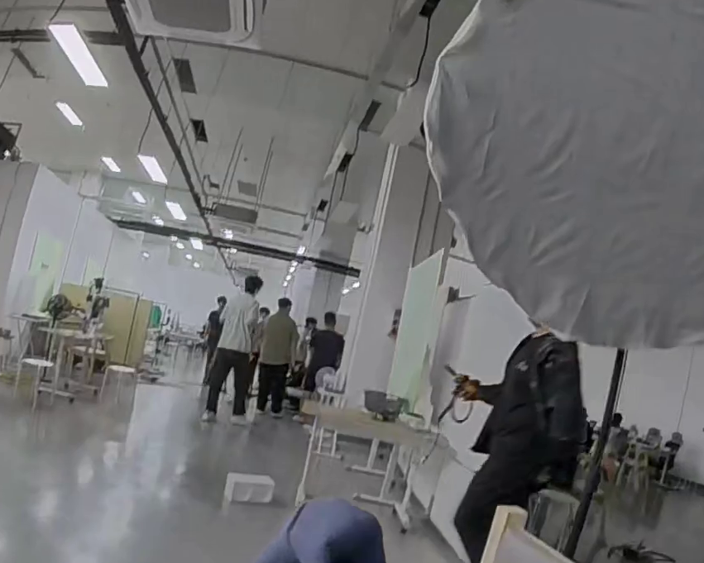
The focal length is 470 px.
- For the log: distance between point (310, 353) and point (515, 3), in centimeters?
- Approximately 617.3 cm
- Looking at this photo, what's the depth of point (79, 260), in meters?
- Approximately 6.827 m
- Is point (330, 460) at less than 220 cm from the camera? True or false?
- False
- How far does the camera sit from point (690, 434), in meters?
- Approximately 7.106 m
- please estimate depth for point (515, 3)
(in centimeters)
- Approximately 74.9 cm
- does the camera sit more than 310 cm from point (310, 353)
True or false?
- True
